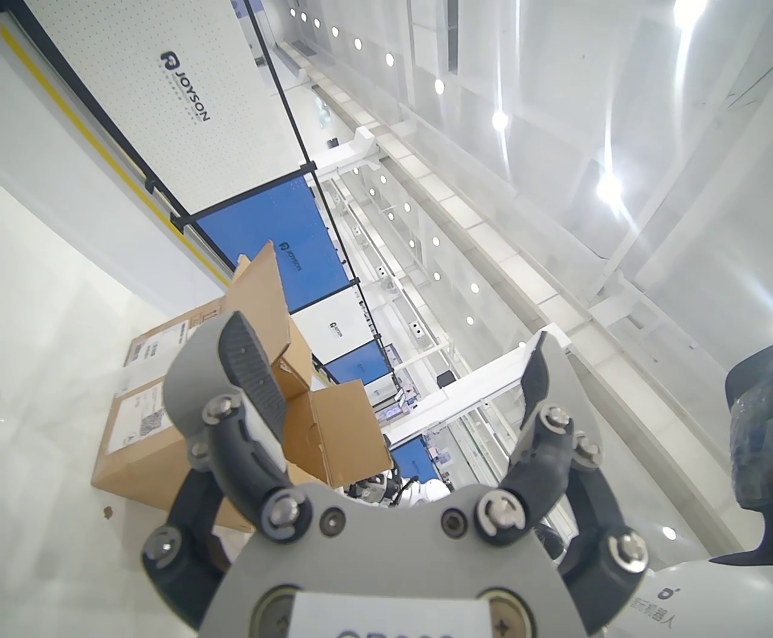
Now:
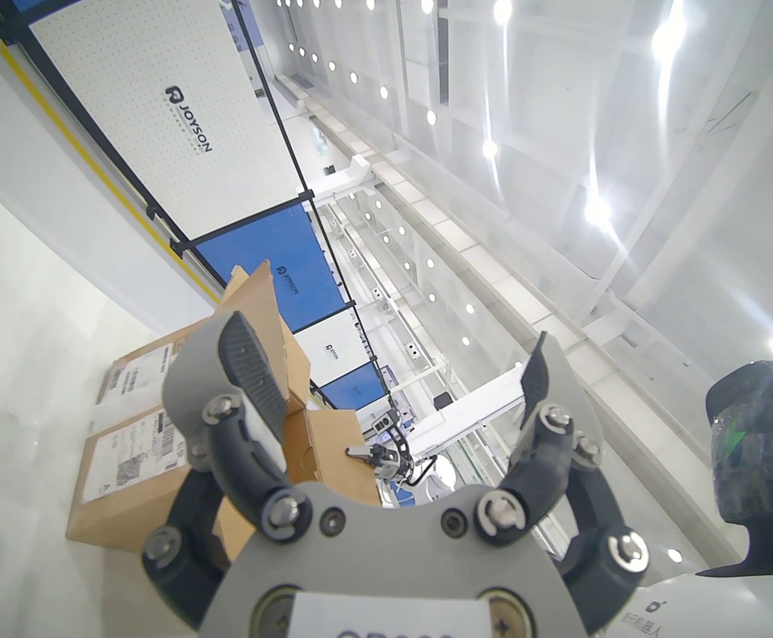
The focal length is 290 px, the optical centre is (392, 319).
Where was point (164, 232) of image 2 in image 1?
[164, 206]
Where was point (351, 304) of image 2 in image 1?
[355, 282]
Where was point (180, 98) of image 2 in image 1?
[175, 64]
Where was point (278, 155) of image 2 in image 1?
[278, 125]
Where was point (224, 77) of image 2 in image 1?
[221, 40]
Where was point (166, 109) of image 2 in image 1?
[162, 76]
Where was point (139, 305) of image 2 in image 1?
[141, 281]
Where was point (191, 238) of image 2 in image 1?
[191, 212]
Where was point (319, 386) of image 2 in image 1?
[323, 363]
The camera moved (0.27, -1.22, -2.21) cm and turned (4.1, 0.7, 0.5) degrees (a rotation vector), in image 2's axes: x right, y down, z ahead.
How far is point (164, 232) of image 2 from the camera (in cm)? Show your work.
In image 1: (164, 206)
Lens distortion: too large to triangulate
Estimated depth ≈ 217.7 cm
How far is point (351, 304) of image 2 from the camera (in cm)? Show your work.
In image 1: (355, 282)
Lens distortion: small
Corrected for the turn = (355, 282) rotated by (-4.1, -0.7, -0.5) degrees = (351, 303)
Parallax in y = 303 − 304 = -1 px, too small to triangulate
Estimated depth ≈ 371.6 cm
